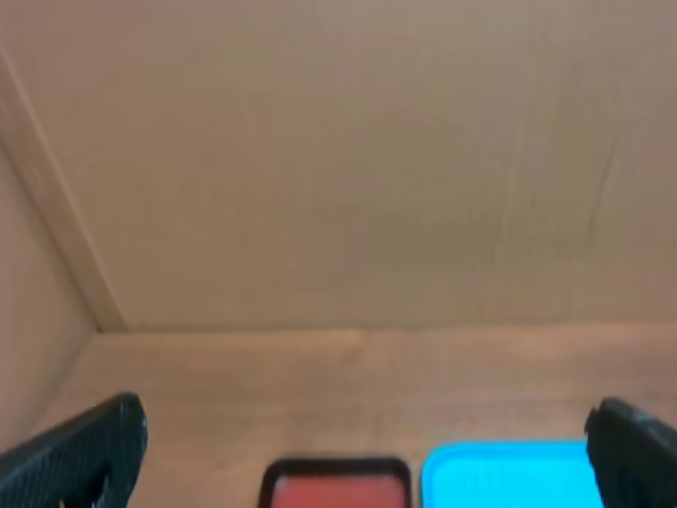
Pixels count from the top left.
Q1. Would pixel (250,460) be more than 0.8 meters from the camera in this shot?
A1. No

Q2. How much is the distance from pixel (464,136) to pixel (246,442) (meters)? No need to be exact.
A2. 0.53 meters

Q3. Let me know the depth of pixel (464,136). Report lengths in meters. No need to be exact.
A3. 0.61 meters

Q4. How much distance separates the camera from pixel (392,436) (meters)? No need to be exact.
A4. 0.65 meters

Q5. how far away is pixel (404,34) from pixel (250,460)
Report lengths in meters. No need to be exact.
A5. 0.59 meters

